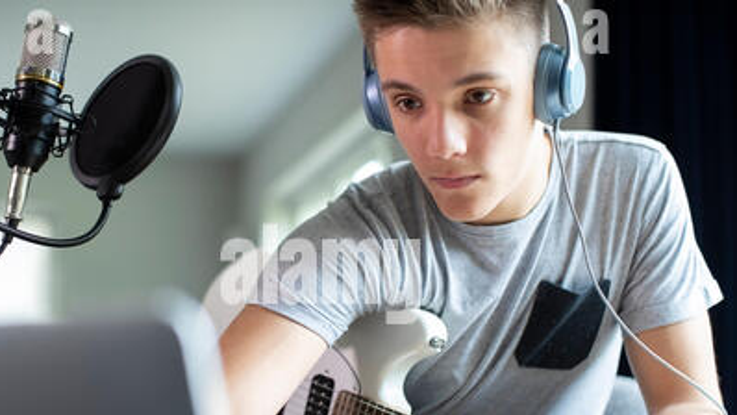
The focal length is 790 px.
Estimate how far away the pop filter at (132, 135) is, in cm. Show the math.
Opposite edges: (172, 63), (81, 184)
True span parallel to the image plane ≈ 15.0 cm
Span in the image = √((172 − 81)² + (184 − 63)²) = 151 px
Distance from the camera = focal length × true span / span in the image = 790 × 15.0 / 151 = 78.5 cm
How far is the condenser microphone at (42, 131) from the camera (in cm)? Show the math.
Opposite edges: (39, 9), (19, 221)
True span parallel to the image plane ≈ 21.0 cm
Span in the image = √((39 − 19)² + (221 − 9)²) = 213 px
Distance from the camera = focal length × true span / span in the image = 790 × 21.0 / 213 = 77.9 cm
